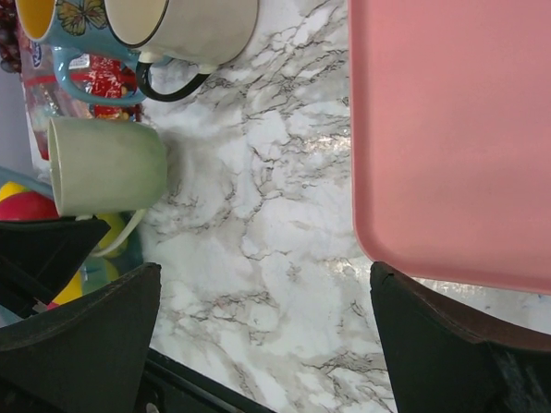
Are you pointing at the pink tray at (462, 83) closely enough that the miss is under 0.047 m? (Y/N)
N

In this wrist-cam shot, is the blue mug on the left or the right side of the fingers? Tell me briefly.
Confirmed: left.

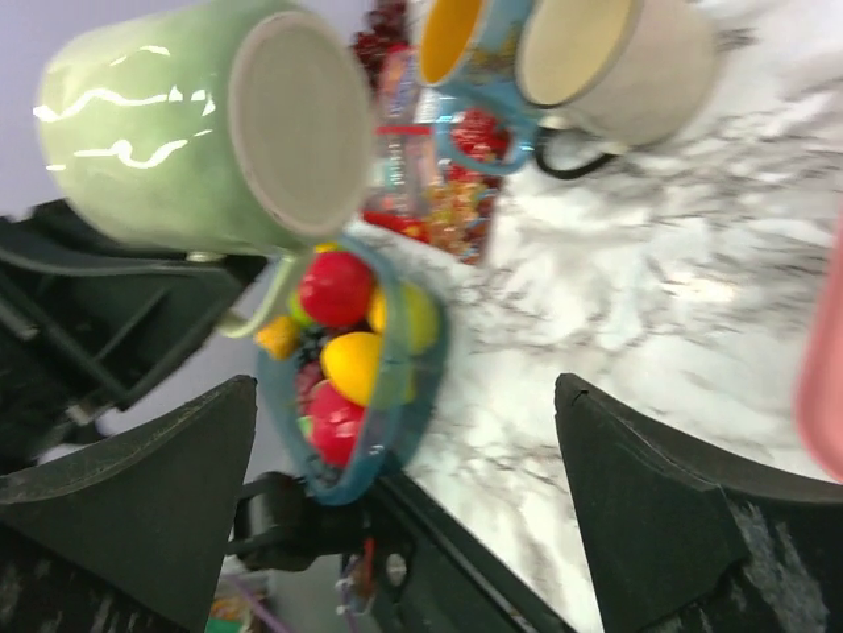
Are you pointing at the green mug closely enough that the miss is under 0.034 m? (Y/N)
N

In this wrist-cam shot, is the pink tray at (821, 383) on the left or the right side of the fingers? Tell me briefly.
Confirmed: right.

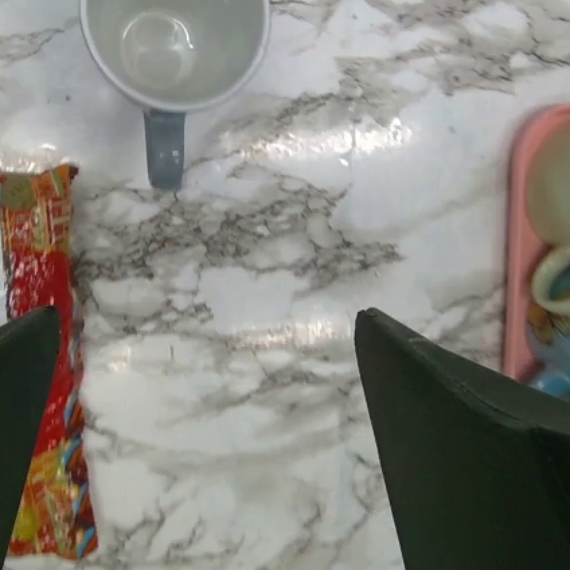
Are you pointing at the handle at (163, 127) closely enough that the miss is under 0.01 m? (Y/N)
N

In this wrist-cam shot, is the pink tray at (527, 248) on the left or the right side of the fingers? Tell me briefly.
Confirmed: right.

